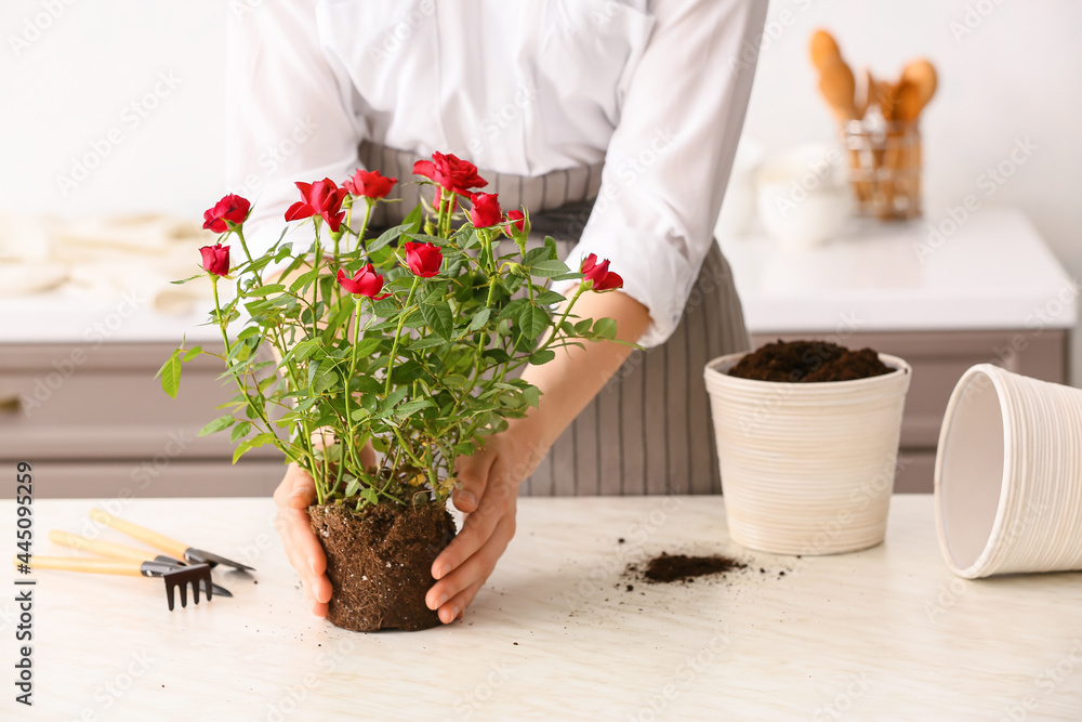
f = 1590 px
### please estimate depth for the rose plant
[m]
1.3

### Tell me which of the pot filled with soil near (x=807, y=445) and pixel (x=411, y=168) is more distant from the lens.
pixel (x=411, y=168)

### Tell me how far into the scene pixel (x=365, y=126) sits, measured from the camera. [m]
1.8

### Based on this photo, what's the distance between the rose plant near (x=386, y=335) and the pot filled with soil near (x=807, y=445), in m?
0.4

